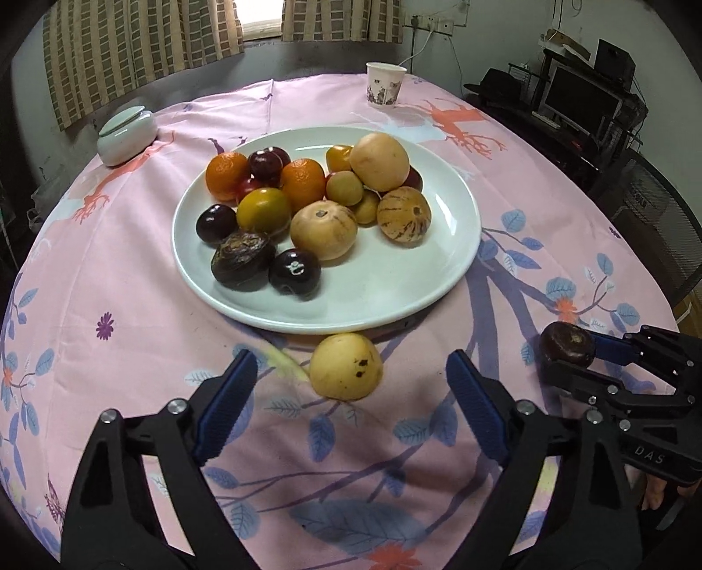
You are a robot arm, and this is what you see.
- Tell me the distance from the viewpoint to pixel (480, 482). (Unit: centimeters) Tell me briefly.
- Looking through the camera, pixel (480, 482) is about 10.7 cm away.
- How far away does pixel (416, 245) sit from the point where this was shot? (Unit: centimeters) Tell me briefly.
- Pixel (416, 245) has a depth from the camera of 20.9 cm.
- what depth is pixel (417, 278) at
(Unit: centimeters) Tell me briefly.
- The depth of pixel (417, 278) is 18.9 cm.
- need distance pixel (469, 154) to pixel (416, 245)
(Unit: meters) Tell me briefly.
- From pixel (469, 154) to pixel (416, 245) it is 0.212 m.
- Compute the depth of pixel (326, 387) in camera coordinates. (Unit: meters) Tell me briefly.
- Pixel (326, 387) appears at a camera distance of 0.125 m.
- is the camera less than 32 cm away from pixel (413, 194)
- yes
